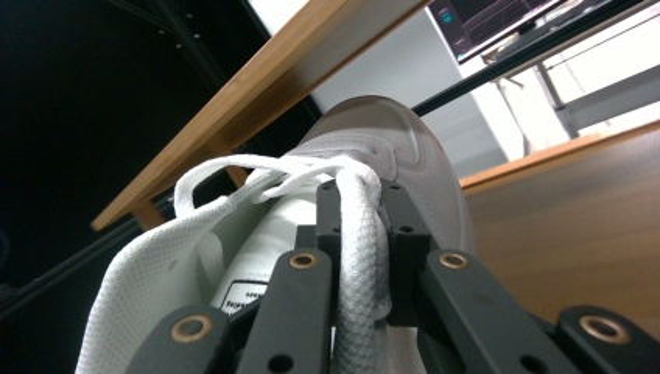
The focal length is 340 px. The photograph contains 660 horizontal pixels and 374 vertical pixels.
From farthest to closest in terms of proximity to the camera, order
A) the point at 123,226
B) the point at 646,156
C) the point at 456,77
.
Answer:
the point at 456,77 > the point at 123,226 > the point at 646,156

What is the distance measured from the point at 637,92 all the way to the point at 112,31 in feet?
6.928

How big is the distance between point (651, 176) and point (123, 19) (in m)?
1.644

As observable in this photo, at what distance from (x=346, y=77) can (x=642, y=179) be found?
1710 millimetres

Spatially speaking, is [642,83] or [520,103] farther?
[520,103]

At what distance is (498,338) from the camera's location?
0.055m

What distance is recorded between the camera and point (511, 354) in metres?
0.052

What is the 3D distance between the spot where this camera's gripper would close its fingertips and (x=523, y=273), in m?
0.153

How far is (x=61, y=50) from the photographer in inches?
45.31

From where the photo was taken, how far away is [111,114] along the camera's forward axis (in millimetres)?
1217

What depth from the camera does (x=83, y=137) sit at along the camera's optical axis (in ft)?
3.716

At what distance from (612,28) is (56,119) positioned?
2.120m

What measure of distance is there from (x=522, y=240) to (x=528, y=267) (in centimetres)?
2.9

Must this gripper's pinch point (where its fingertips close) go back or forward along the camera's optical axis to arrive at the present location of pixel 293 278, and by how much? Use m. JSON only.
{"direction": "back", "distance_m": 0.042}

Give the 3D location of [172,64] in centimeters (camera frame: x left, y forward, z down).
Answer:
(67.0, 143.5, -51.9)

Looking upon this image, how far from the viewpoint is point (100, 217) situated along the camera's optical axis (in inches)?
12.57

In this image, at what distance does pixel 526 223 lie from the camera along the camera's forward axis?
247 mm

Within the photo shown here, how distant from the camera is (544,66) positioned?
4.854ft

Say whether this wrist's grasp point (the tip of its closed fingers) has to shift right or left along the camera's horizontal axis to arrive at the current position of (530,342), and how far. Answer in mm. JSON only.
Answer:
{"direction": "right", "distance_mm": 23}

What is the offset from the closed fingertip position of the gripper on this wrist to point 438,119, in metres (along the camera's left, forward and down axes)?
(-0.557, 1.645, -0.356)

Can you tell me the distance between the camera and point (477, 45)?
1530 millimetres

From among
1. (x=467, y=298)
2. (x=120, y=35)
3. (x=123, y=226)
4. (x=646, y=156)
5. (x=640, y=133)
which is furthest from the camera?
(x=120, y=35)

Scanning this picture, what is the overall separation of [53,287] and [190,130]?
108.2cm

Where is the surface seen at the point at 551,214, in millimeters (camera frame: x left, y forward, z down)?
(-158, 239, 20)

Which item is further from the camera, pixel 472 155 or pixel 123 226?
pixel 472 155

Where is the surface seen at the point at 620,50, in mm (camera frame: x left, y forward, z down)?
(-1215, 1404, -567)
